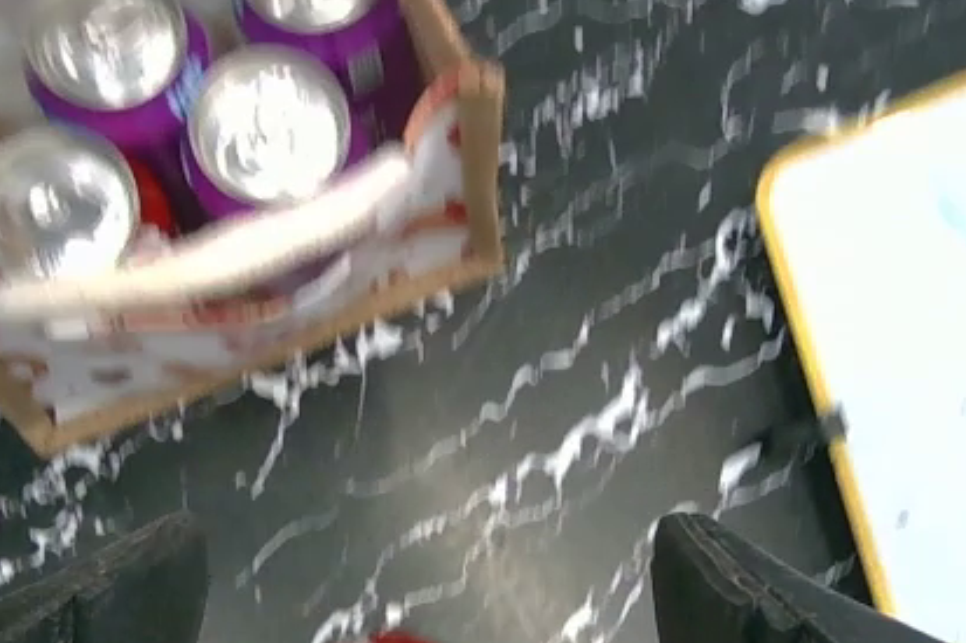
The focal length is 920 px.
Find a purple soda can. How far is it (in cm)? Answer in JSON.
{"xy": [270, 141], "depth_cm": 30.8}
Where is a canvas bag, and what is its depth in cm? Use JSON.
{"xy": [76, 358], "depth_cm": 32.1}
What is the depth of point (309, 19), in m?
0.318
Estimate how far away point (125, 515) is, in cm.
38.9
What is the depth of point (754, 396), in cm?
42.4
